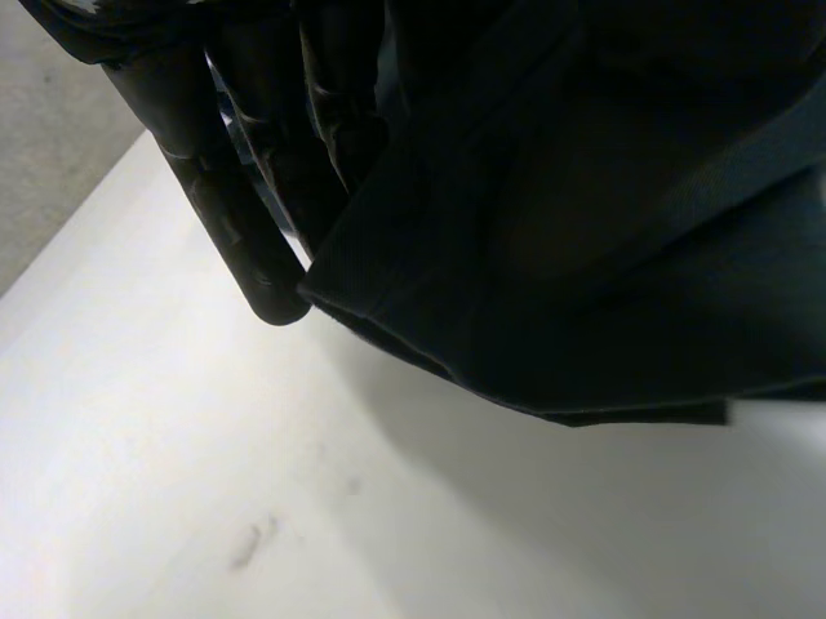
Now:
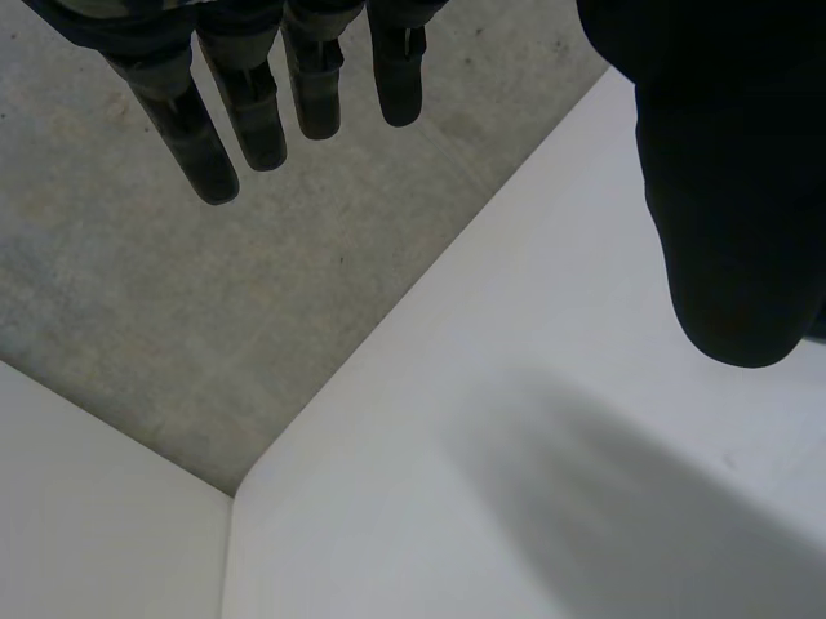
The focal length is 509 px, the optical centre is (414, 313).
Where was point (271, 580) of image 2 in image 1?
out of view
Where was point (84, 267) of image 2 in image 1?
out of view
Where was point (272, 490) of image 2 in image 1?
out of view
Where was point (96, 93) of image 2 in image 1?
out of view
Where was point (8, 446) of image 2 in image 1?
out of view
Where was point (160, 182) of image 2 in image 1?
out of view
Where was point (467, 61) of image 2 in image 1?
out of view
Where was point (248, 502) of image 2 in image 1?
out of view
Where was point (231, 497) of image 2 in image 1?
out of view
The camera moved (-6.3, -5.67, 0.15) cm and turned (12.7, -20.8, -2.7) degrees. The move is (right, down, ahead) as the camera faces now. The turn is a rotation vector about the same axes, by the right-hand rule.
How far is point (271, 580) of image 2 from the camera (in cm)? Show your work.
In image 1: out of view, so can't triangulate
Estimated depth ≈ 47.7 cm
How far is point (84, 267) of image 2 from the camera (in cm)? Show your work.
In image 1: out of view, so can't triangulate
Estimated depth ≈ 61.1 cm
